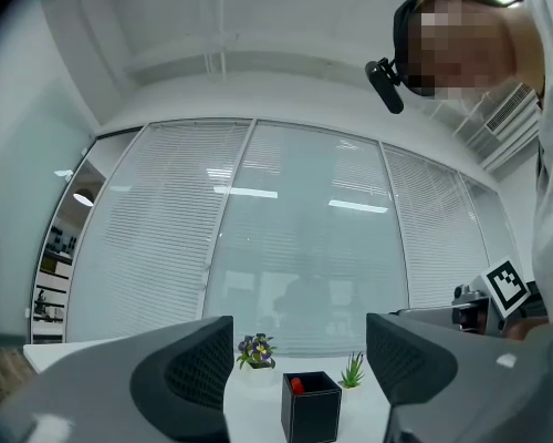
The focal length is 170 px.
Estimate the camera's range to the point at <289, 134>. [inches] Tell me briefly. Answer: From the lens, the point at <289, 134> is about 48.5 inches away.
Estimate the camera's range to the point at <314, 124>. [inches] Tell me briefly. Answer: From the lens, the point at <314, 124> is about 50.0 inches away.
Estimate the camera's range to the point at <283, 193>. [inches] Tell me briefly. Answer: From the lens, the point at <283, 193> is about 38.8 inches away.
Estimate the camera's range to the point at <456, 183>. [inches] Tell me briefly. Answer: From the lens, the point at <456, 183> is about 44.1 inches away.
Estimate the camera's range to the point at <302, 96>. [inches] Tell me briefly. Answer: From the lens, the point at <302, 96> is about 59.2 inches away.
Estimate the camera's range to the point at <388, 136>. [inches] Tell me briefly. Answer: From the lens, the point at <388, 136> is about 51.0 inches away.
